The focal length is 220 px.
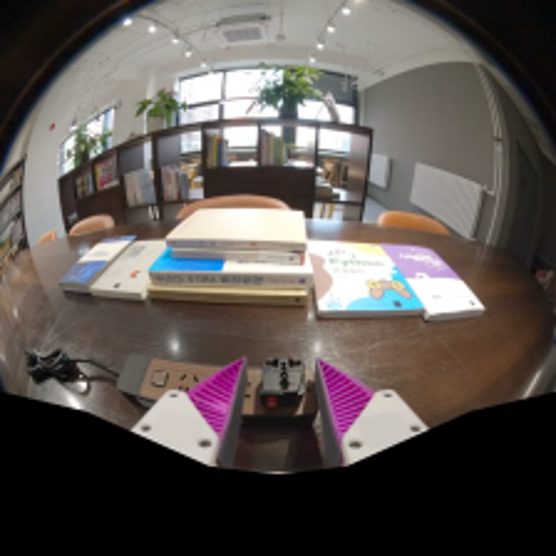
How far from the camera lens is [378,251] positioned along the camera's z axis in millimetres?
482

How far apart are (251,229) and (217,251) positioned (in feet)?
0.230

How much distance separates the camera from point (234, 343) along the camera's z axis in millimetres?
273

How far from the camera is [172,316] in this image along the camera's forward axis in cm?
30.8

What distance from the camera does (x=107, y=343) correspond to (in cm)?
24.2

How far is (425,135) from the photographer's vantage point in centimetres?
223.1

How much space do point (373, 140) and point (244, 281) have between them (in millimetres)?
5488

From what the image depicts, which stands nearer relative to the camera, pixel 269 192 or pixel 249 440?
pixel 249 440

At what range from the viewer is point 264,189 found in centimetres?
138.9

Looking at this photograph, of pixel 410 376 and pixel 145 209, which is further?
pixel 145 209

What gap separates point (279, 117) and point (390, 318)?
4.772 feet

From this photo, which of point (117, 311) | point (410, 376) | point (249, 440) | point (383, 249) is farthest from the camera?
point (383, 249)

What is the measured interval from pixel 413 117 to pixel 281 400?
430.7cm

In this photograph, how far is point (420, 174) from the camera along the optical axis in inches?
102.30

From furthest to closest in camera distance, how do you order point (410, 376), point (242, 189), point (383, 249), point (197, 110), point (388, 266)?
point (197, 110), point (242, 189), point (383, 249), point (388, 266), point (410, 376)

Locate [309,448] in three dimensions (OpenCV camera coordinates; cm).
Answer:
(3.0, 16.6, 16.0)

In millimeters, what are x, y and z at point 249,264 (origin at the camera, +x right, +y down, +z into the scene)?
(-46, -21, 343)

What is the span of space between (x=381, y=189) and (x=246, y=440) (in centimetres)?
512.3

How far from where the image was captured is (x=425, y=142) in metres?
2.305

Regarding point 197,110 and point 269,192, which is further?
point 197,110

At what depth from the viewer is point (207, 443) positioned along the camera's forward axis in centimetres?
6.2

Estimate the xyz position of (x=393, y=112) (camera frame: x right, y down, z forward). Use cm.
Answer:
(232.2, -331.9, 289.4)

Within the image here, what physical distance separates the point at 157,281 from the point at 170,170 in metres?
1.435
